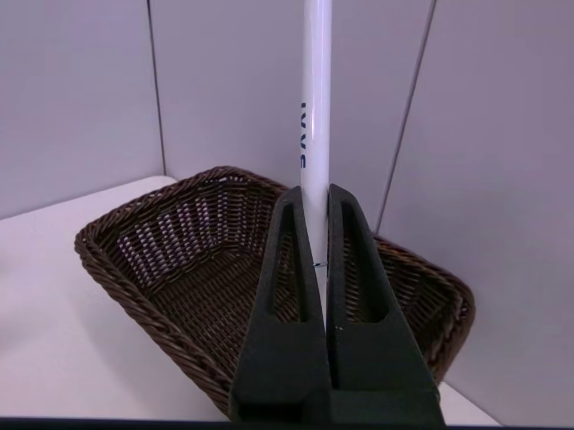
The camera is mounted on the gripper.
Input: Depth check: is point column 491, row 255 in front of point column 229, row 275 from the camera's point of view?
Options: Yes | No
Output: Yes
Input: By what amount is the dark brown wicker basket @ column 203, row 263 deeper than point column 405, row 285?
Options: 123 millimeters | 549 millimeters | 203 millimeters | 333 millimeters
Output: 123 millimeters
Input: Does point column 388, row 255 lie farther from the camera than point column 229, row 128?
Options: Yes | No
Output: No
Input: What's the range from the camera to point column 28, row 267?
Options: 739 millimeters | 255 millimeters | 1260 millimeters | 434 millimeters
Output: 434 millimeters
Input: I want to know how far point column 426, row 221 is from the camera.
Options: 317 millimeters | 494 millimeters | 770 millimeters | 203 millimeters
Output: 317 millimeters
Input: how far is point column 229, row 275 from the dark brown wicker basket @ column 203, row 263 in real life
Options: 53 millimeters | 110 millimeters | 76 millimeters | 37 millimeters
Output: 37 millimeters
Input: how far point column 426, row 221 from point column 229, row 128
Options: 271 millimeters | 587 millimeters
Output: 271 millimeters
